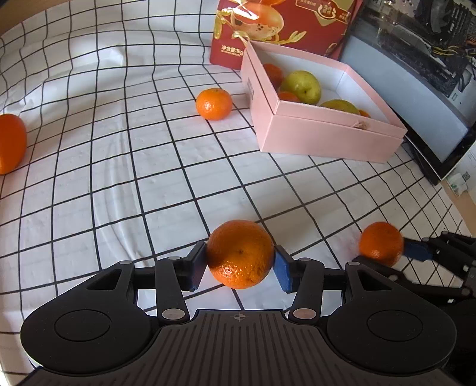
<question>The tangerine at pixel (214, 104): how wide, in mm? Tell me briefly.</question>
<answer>Edge to edge, the tangerine at pixel (214, 104) spans 44 millimeters.</answer>
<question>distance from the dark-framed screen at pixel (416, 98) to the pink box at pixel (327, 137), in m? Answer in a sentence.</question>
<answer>The distance separating the dark-framed screen at pixel (416, 98) and the pink box at pixel (327, 137) is roughly 0.236 meters.</answer>
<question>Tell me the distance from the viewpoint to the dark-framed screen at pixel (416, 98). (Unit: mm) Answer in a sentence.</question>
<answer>Along the camera's viewing axis, the dark-framed screen at pixel (416, 98) is 263 millimeters out.</answer>
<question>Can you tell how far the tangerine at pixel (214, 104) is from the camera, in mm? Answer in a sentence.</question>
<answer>The tangerine at pixel (214, 104) has a depth from the camera of 237 millimeters.</answer>
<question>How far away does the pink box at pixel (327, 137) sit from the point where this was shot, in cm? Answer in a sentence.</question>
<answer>The camera is separated from the pink box at pixel (327, 137) by 22.7 centimeters.</answer>
